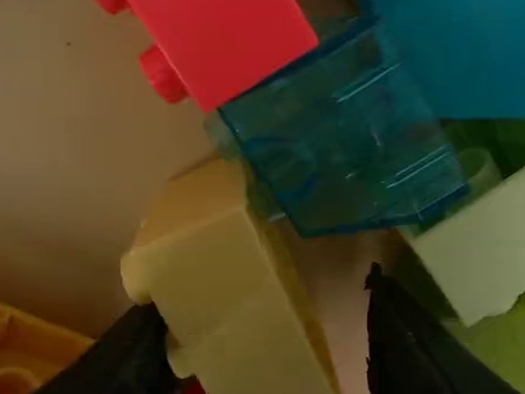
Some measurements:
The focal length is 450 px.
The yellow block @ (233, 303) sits 2.7 centimeters from the gripper's fingertips.
